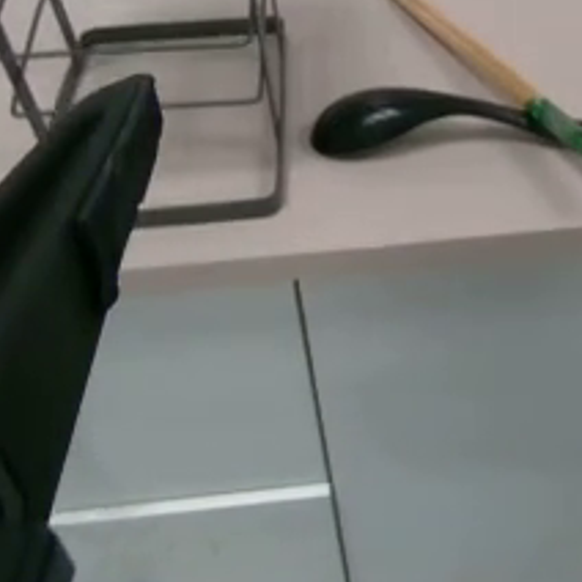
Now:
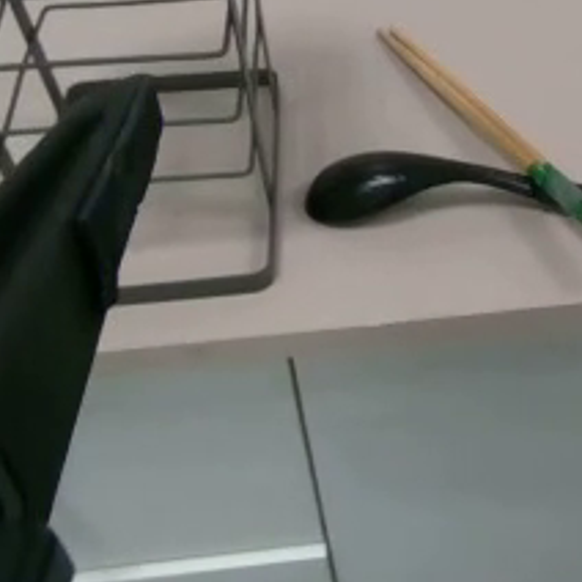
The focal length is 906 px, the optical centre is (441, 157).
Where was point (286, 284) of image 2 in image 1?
[293, 209]
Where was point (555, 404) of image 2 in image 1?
[552, 335]
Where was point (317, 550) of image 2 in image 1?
[321, 489]
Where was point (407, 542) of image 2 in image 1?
[409, 480]
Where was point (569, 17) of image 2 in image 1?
out of view
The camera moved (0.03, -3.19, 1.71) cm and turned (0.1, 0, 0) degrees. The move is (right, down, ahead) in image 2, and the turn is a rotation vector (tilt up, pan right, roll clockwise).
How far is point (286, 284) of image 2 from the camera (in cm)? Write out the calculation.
Match in image 1: (293, 209)
Lens distortion: small
Without the rotation = (293, 209) rotated by (-0.1, 0, 0) degrees = (293, 211)
Shift in y = 211 - 284 = -73 px
Pixels from centre = 211 - 157 = 54 px
Depth = (focal length · move down - pixels from centre · move ahead) / shift = (906 · (-3.19) - 54 · 1.71) / (-73) = (-2890.14 - 92.34) / (-73) = -2982.48 / (-73) = 40.9 cm
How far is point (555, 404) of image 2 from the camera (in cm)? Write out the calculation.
Match in image 1: (552, 335)
Lens distortion: small
Without the rotation = (552, 335) rotated by (-0.1, 0, 0) degrees = (552, 337)
Shift in y = 337 - 404 = -67 px
Pixels from centre = 337 - 157 = 180 px
Depth = (focal length · move down - pixels from centre · move ahead) / shift = (906 · (-3.19) - 180 · 1.71) / (-67) = (-2890.14 - 307.8) / (-67) = -3197.94 / (-67) = 47.7 cm
